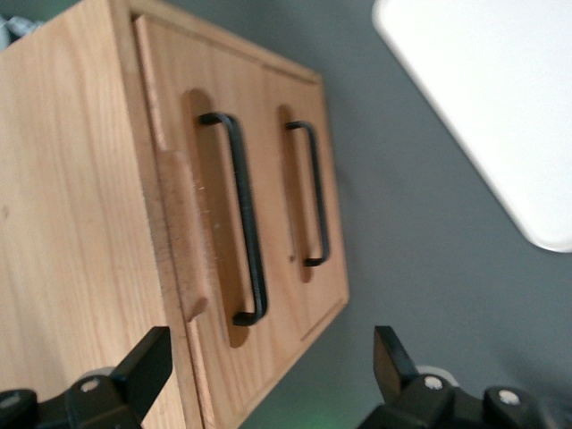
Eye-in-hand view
- distance the spot at pixel (80,238) and the spot at pixel (203,129)
Report lengths in centimetres. No need to be exact. Don't use digits.
- thirteen centimetres
- How far from the camera would you say the spot at pixel (38,93) is? Report lengths in centimetres. No need to be exact. Don't use digits.
- twenty-six centimetres
- Estimate the distance from the camera to the spot at pixel (437,24). Report lengths in centimetres. No need to be exact. Don't use digits.
- forty-one centimetres
- What depth does the camera see the spot at pixel (203,129) at? Report lengths in centimetres. No need to be exact. Don't use digits.
- twenty-six centimetres
- Compute the depth of the spot at pixel (376,171) in camera coordinates. Report lengths in centimetres. No need to be exact. Don't use digits.
- forty-nine centimetres
- Measure the straight-line distance from the spot at pixel (334,371) to the spot at pixel (38,93). Report lengths in centimetres. No need to be exact. Don't use digits.
- fifty-five centimetres
- camera to the spot at pixel (155,163) distance pls
Report lengths in centimetres. No need to be exact. Don't use digits.
- twenty-four centimetres
- Where along the depth axis is the spot at pixel (80,238), counting from the camera? Report lengths in centimetres. No need to be exact. Don't use digits.
- twenty-six centimetres
